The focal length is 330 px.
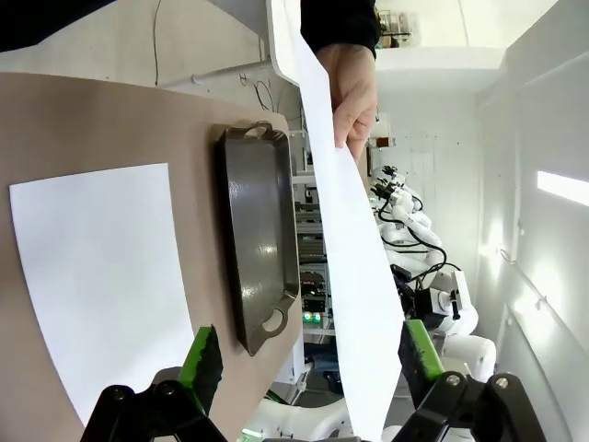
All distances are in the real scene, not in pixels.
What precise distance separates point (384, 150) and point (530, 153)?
2100 millimetres

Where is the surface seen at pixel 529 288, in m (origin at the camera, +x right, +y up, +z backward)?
(2.290, -0.528, -2.698)

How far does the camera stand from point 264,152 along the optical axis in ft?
2.14

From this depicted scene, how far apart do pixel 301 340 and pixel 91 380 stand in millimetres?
2114

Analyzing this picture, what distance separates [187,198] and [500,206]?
13.110 feet

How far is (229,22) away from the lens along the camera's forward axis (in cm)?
218.7

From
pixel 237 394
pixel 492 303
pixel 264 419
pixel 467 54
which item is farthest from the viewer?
pixel 492 303

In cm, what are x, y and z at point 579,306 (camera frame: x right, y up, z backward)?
(208.1, -52.5, -178.1)

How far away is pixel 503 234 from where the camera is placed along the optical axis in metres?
3.41

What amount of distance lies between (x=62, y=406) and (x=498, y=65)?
396.8 cm

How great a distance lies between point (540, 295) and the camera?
8.041 feet

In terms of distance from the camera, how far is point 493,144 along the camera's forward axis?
11.336 feet

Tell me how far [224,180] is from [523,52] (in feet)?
10.39

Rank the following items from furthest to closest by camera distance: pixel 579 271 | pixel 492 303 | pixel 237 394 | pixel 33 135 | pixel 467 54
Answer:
1. pixel 492 303
2. pixel 467 54
3. pixel 579 271
4. pixel 237 394
5. pixel 33 135

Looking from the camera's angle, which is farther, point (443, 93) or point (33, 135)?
point (443, 93)

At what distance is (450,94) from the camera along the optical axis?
3.81m

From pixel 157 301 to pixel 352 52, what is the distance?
34.6cm

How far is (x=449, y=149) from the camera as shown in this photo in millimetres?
4068

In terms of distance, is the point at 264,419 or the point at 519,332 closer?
the point at 264,419

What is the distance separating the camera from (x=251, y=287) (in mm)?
606

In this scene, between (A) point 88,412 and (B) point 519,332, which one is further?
(B) point 519,332

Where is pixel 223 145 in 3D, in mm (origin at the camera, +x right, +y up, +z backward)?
(-112, 133, -477)

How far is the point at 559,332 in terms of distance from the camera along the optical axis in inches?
81.40
